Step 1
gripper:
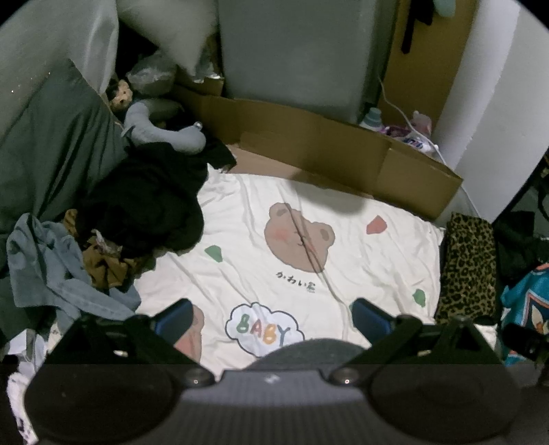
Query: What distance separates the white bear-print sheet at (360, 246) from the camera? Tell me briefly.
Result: Estimated at 66.0 cm.
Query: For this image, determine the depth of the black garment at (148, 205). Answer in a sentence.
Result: Its depth is about 58.9 cm.
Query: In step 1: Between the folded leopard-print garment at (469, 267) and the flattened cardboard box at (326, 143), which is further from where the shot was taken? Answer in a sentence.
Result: My answer is the flattened cardboard box.
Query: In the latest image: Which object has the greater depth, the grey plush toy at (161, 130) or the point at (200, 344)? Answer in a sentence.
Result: That would be the grey plush toy at (161, 130).
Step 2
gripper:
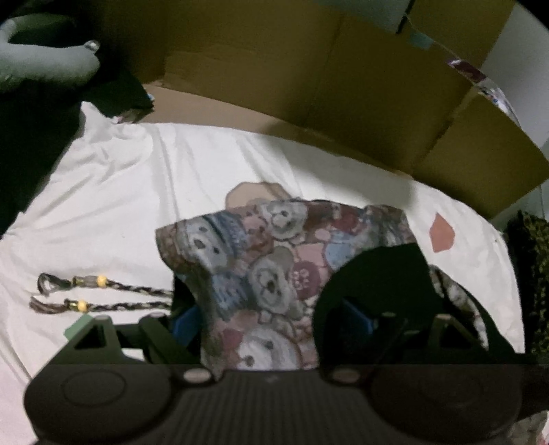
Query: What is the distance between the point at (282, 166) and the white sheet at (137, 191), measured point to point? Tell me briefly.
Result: About 17.5 cm.
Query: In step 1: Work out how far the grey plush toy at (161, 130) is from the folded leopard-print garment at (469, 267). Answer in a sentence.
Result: It comes to 95.0 cm.
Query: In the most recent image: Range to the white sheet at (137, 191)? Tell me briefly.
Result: Estimated at 24.6 cm.
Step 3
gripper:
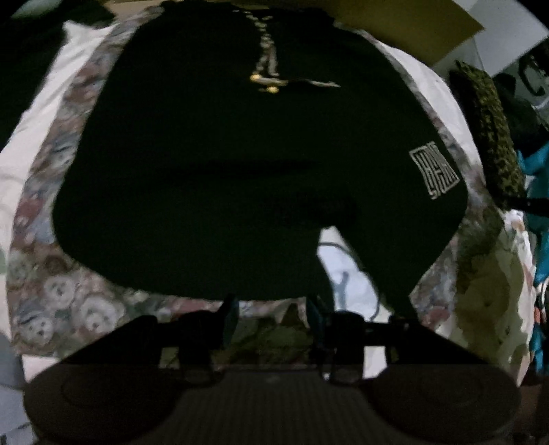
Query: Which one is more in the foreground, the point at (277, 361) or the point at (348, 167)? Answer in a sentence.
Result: It's the point at (277, 361).
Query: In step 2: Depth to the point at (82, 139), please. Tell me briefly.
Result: Roughly 23.0 cm from the viewpoint.
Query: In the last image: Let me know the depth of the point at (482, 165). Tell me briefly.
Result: Close to 38.5 cm.
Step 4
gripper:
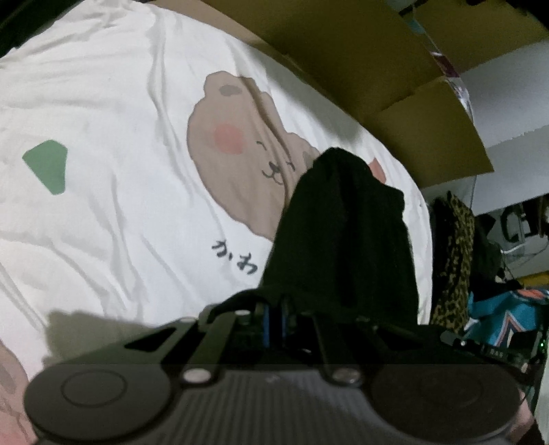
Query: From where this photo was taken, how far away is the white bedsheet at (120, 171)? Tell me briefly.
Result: Looks like 18.0 cm.
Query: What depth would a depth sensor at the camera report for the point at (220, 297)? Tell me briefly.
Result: 21.4 cm.
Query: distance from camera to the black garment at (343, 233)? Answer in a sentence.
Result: It's 28.2 cm away.
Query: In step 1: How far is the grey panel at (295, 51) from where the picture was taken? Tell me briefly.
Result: Around 56.1 cm.
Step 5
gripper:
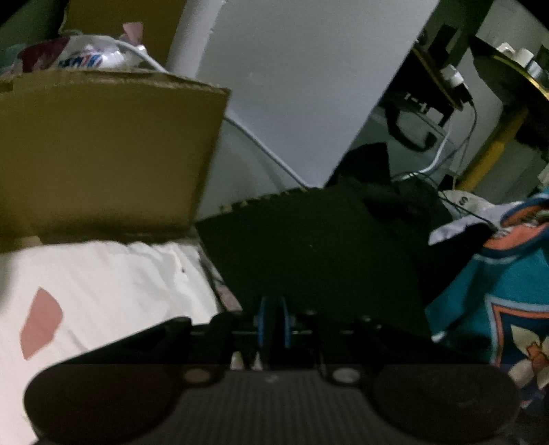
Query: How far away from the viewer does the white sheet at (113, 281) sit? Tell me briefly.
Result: About 22.9 cm from the camera.
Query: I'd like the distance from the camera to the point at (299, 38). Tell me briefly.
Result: 19.1 cm or so.
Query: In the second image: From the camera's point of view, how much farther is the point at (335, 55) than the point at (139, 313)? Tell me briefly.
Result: Looks like 9.9 cm.
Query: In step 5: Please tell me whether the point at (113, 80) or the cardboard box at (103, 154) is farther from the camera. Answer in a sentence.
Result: The cardboard box at (103, 154) is farther.
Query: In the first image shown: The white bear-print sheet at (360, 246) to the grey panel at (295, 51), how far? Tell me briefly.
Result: approx 57.9 cm
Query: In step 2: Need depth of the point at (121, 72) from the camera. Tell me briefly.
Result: About 31.8 cm.
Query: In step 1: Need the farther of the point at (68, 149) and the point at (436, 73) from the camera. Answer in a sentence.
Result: The point at (436, 73) is more distant.
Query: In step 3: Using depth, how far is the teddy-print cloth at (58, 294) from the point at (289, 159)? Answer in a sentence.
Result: They're about 27.9 cm apart.
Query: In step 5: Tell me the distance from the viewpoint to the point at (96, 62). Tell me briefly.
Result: Depth: 16.3 cm.
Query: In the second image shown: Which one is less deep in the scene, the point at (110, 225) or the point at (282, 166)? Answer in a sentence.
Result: The point at (110, 225) is the nearer one.
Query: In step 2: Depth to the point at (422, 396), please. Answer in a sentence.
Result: It's roughly 4.7 cm from the lens.
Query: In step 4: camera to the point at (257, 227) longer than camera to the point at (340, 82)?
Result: no
